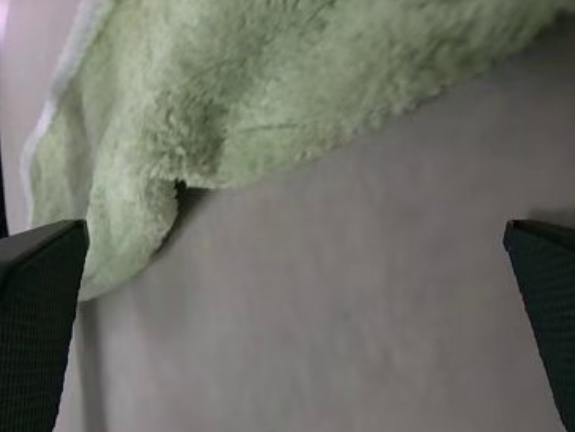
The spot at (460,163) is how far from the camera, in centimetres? Maybe 10.4 centimetres.
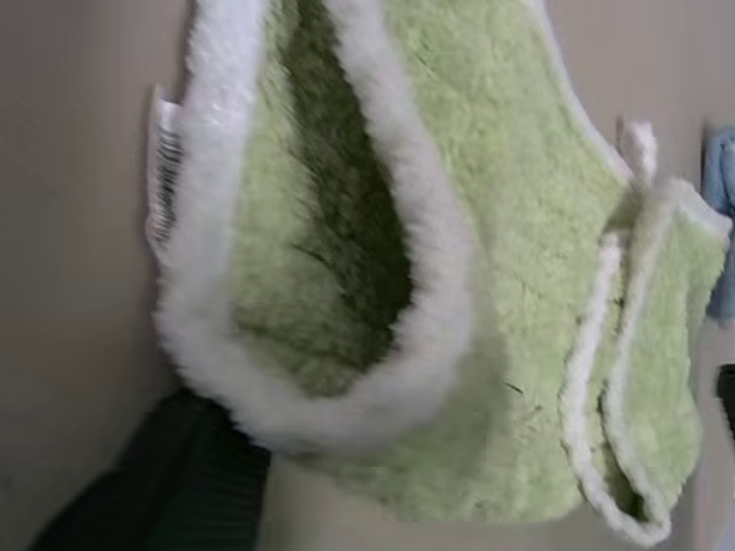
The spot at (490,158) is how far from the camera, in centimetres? Maybe 12.5 centimetres.
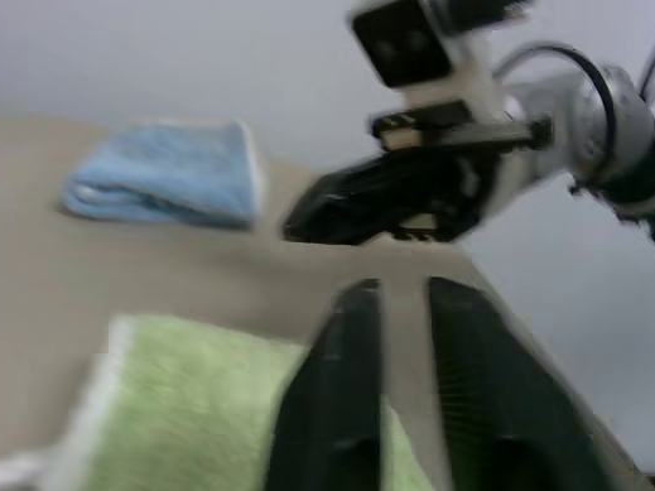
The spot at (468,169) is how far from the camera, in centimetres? Maybe 22.6 centimetres.
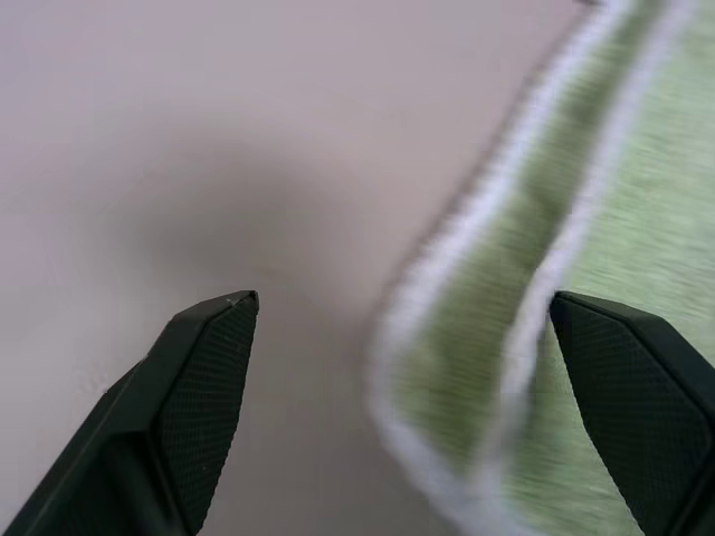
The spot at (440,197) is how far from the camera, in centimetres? Maybe 13.9 centimetres.
